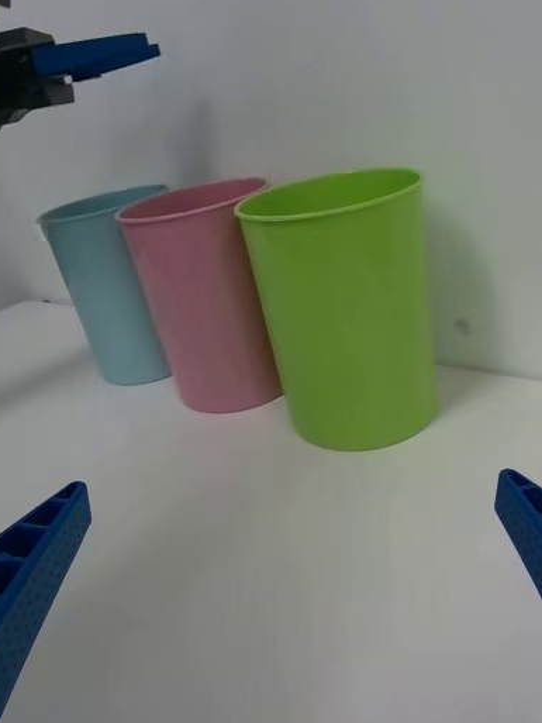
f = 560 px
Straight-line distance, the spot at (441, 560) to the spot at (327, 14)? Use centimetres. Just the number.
49
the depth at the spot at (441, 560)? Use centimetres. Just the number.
39
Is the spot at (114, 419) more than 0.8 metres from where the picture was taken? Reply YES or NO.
NO
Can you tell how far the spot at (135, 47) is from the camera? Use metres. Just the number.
0.48
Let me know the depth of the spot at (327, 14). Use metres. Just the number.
0.50
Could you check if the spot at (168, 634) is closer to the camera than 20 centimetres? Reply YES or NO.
NO
